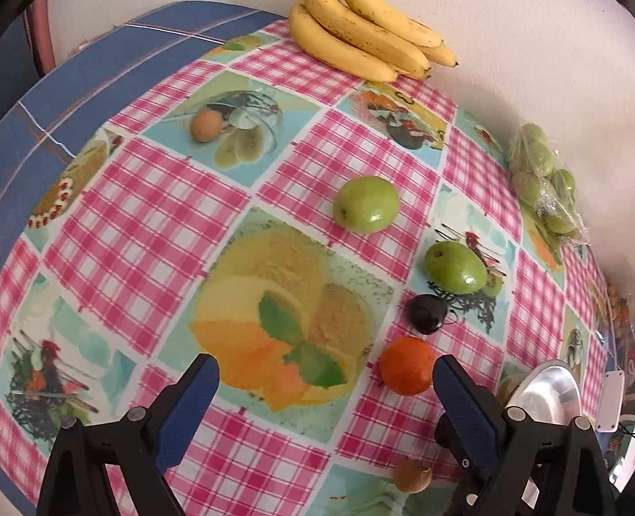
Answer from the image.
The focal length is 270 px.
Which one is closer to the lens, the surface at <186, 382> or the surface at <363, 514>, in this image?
the surface at <186, 382>
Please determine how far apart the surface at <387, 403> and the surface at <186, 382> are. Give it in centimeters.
about 12.9 centimeters
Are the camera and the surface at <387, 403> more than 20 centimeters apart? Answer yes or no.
no
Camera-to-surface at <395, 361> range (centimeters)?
about 14.1 centimeters
